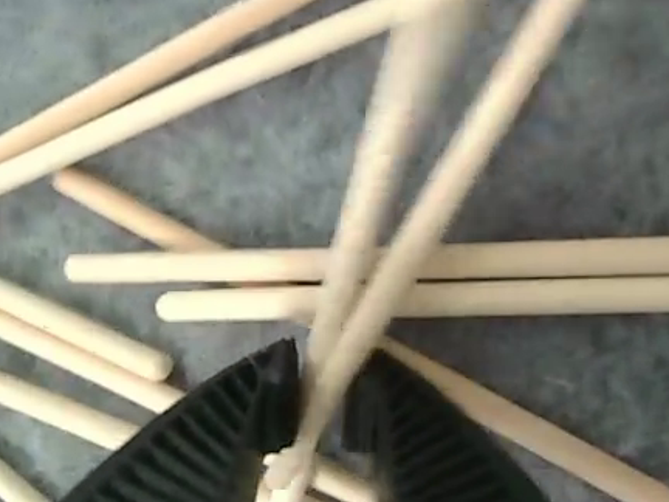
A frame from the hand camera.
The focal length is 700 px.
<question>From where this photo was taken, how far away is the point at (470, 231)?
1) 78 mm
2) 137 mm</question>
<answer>2</answer>
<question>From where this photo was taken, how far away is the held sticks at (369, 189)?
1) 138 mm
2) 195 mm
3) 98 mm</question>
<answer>1</answer>
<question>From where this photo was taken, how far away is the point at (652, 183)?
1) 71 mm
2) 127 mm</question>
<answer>2</answer>
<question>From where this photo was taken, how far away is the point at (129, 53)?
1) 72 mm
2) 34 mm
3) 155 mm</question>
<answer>3</answer>
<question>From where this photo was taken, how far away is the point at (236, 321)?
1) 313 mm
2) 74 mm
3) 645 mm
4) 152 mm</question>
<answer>4</answer>
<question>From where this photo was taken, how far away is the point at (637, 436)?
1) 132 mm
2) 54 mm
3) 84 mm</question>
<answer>1</answer>
